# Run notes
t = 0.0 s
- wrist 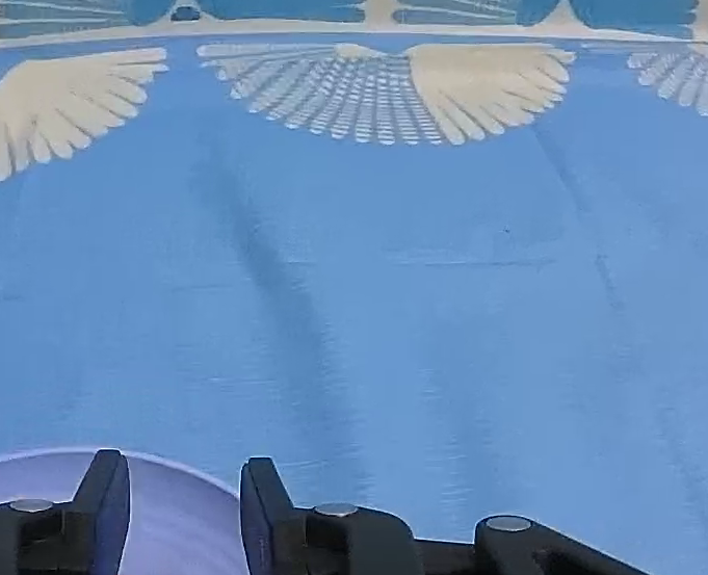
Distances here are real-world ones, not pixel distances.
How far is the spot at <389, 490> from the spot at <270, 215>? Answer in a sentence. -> Taking depth into account, the spot at <389, 490> and the spot at <270, 215> are 0.182 m apart.
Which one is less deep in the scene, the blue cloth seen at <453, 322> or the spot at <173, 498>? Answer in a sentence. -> The blue cloth seen at <453, 322> and the spot at <173, 498> differ in depth, and the closer of them is the spot at <173, 498>.
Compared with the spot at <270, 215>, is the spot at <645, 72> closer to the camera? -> no
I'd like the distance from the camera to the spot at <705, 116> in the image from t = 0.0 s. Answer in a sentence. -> Seen from the camera, the spot at <705, 116> in the image from t = 0.0 s lies at a depth of 0.518 m.
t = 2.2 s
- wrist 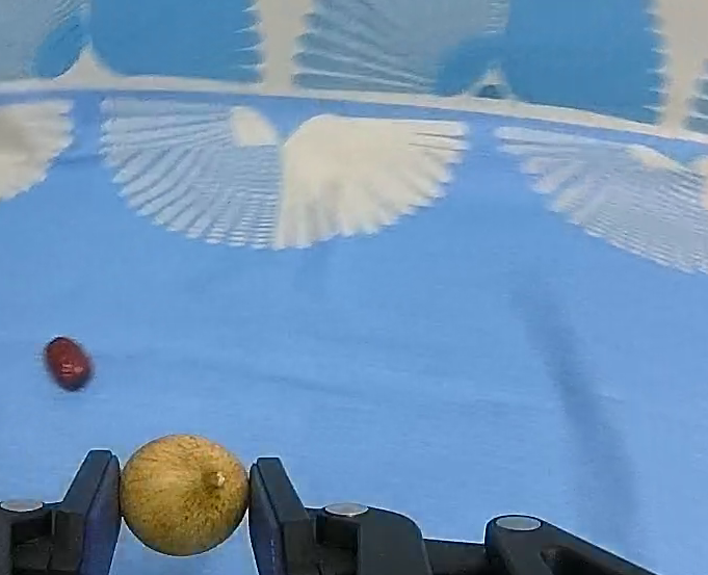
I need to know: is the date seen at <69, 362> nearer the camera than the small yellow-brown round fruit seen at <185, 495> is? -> no
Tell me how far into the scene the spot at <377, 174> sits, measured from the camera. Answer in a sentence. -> The distance from the camera to the spot at <377, 174> is 0.531 m.
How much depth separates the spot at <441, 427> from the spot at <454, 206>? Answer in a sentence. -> In this image, the spot at <454, 206> is behind the spot at <441, 427> by roughly 0.130 m.
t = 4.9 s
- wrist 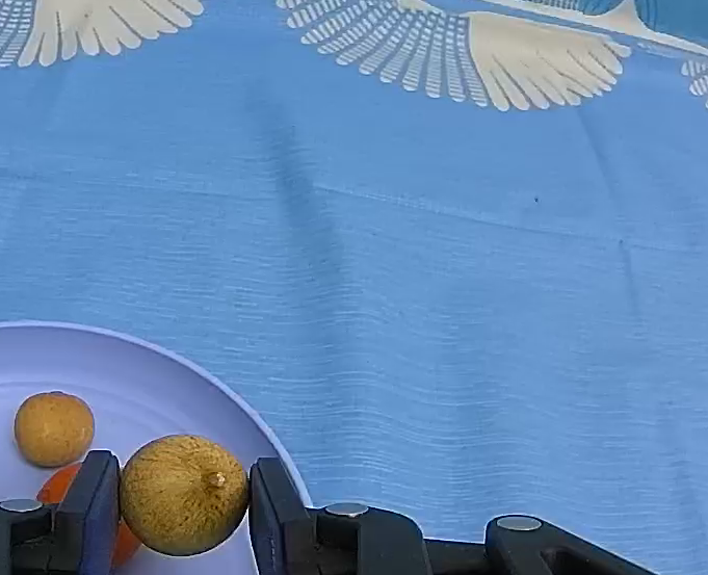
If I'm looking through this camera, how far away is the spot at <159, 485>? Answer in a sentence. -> The spot at <159, 485> appears at a camera distance of 0.124 m.
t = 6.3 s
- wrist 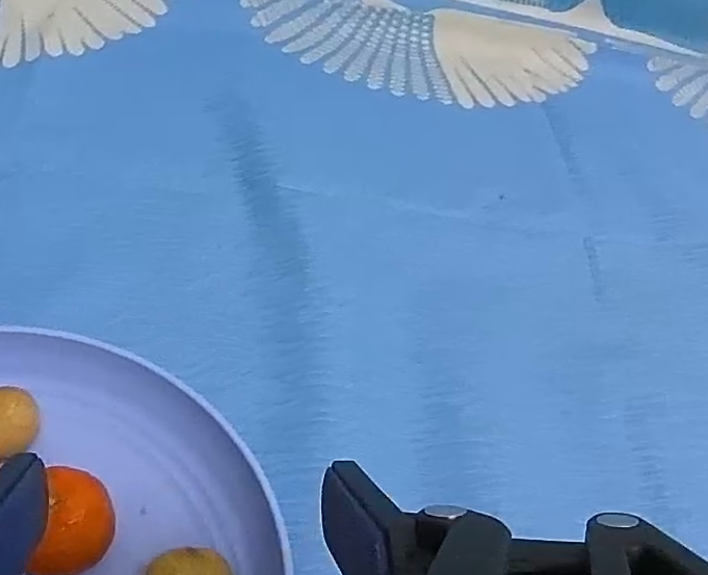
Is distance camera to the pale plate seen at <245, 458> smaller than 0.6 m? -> yes
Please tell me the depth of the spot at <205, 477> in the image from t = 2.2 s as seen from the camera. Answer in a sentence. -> Along the camera's viewing axis, the spot at <205, 477> in the image from t = 2.2 s is 0.125 m out.
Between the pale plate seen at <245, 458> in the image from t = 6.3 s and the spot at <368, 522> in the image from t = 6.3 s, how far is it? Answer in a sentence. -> The vector from the spot at <368, 522> in the image from t = 6.3 s to the pale plate seen at <245, 458> in the image from t = 6.3 s has a length of 0.149 m.
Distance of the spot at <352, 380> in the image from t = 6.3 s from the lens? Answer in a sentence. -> The spot at <352, 380> in the image from t = 6.3 s lies at roughly 0.311 m from the camera.
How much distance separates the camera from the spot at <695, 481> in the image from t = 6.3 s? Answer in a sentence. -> The range from the camera to the spot at <695, 481> in the image from t = 6.3 s is 0.302 m.
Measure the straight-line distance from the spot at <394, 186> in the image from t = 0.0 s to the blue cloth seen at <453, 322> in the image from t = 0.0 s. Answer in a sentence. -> The spot at <394, 186> in the image from t = 0.0 s and the blue cloth seen at <453, 322> in the image from t = 0.0 s are 0.111 m apart.
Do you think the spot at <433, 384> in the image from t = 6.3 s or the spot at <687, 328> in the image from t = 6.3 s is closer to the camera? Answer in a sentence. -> Between the spot at <687, 328> in the image from t = 6.3 s and the spot at <433, 384> in the image from t = 6.3 s, the nearer to the camera turns out to be the spot at <433, 384> in the image from t = 6.3 s.
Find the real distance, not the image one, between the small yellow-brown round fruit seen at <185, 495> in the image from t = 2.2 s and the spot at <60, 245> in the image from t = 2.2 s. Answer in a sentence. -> Measured point to point, the small yellow-brown round fruit seen at <185, 495> in the image from t = 2.2 s and the spot at <60, 245> in the image from t = 2.2 s are 0.412 m apart.
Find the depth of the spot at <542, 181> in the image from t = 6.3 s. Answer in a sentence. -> The spot at <542, 181> in the image from t = 6.3 s appears at a camera distance of 0.432 m.
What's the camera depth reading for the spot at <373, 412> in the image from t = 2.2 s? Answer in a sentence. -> The camera sees the spot at <373, 412> in the image from t = 2.2 s at a depth of 0.385 m.
